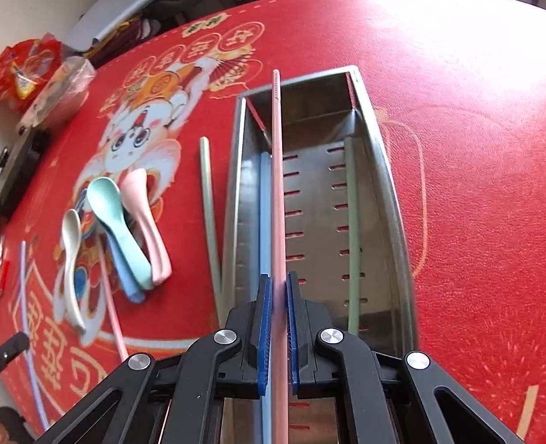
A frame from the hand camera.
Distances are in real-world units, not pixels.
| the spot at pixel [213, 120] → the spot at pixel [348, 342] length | 249 millimetres |
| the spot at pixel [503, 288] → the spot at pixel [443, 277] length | 44 millimetres |
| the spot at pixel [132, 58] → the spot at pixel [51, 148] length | 274 millimetres |
